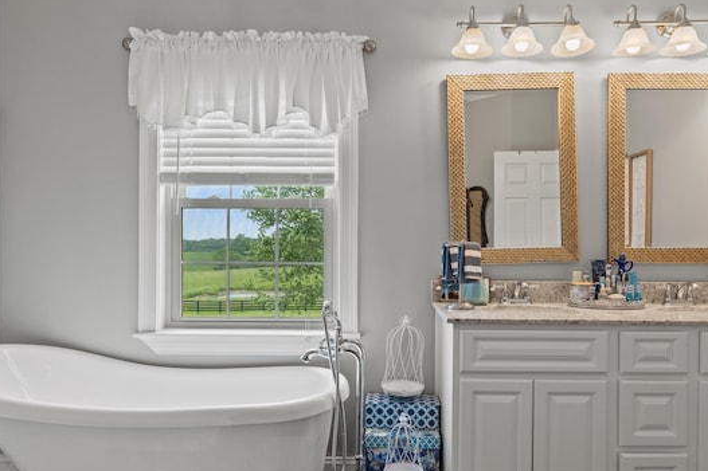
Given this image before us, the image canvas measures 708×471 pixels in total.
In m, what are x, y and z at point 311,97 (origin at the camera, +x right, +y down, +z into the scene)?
(-0.20, -0.66, 2.59)

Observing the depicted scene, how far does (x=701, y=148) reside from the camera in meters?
2.52

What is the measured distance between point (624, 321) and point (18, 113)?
2967mm

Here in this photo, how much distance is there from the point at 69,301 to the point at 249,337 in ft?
3.06

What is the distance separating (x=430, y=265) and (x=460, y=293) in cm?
33

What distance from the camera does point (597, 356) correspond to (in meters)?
2.00

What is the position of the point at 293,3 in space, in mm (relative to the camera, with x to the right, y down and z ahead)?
(-296, -1146, 2672)

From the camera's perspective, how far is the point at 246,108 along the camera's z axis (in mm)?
2598

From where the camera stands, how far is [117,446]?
192cm

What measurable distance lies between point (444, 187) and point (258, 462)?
4.89 ft

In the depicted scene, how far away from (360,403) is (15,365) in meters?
1.59

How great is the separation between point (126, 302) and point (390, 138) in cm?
155

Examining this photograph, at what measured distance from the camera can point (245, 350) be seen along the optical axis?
8.61ft

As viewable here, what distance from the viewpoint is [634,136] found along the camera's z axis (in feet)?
8.34

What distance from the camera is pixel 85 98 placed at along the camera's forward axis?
273 centimetres

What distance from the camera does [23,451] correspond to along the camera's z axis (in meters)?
1.98

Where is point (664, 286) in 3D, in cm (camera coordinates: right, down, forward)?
(149, 25, 250)

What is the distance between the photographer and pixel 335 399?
6.86 feet
